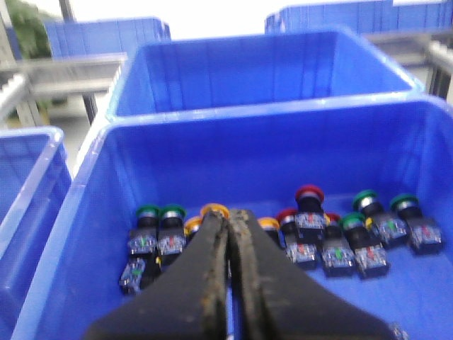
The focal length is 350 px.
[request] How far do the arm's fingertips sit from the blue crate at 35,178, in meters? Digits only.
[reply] 0.305
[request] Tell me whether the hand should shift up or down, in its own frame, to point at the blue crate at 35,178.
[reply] down
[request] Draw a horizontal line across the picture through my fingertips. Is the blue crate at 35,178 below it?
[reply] no
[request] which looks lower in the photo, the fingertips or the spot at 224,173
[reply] the fingertips
